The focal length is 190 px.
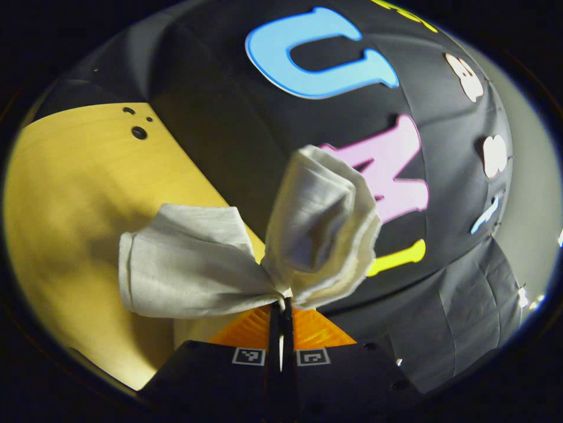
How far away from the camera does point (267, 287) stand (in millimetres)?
135

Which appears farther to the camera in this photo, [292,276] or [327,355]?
[292,276]

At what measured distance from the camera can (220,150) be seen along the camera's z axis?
0.471m

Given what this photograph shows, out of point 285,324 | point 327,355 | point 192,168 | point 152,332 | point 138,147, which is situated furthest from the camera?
point 192,168

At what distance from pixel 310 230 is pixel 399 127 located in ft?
1.544

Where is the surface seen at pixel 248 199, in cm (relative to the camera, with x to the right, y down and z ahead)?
(-9.8, -4.1, 55.6)

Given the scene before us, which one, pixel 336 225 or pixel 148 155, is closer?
pixel 336 225

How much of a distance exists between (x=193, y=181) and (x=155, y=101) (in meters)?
0.354

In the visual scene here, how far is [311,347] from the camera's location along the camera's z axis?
6.7cm

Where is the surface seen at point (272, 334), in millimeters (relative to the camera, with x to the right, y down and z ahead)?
(-5, 74, 79)

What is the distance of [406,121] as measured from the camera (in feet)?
1.193

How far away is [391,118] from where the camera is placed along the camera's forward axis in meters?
0.368

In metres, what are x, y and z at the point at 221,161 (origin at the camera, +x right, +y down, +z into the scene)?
(-0.167, -0.160, 0.491)

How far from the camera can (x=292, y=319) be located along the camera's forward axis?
0.324ft

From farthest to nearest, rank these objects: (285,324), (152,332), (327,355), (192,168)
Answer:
(192,168), (152,332), (285,324), (327,355)

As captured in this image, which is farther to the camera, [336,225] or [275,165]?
[275,165]

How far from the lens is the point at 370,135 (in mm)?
400

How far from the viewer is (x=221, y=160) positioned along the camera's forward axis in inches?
19.30

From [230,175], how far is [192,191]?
0.122 meters

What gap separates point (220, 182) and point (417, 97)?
0.654m

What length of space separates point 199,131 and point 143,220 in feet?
1.046

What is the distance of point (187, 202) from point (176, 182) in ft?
0.233

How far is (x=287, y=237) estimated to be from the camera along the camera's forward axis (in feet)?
0.389
